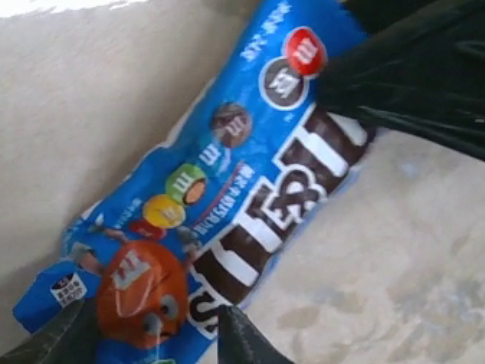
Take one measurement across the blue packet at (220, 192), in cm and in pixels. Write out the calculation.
Real size ≈ 4.4 cm
Edge pixels: (159, 146), (286, 242)
Size in pixels = √((286 − 159)² + (242 − 146)²) = 159 px
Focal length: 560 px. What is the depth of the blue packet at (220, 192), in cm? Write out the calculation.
Distance from the camera = focal length × real size ÷ size in pixels = 560 × 4.4 ÷ 159 = 15.5 cm
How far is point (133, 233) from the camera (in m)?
0.15
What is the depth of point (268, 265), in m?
0.16
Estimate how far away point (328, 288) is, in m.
0.21
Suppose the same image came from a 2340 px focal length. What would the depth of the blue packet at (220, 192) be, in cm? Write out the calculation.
Distance from the camera = focal length × real size ÷ size in pixels = 2340 × 4.4 ÷ 159 = 64.8 cm
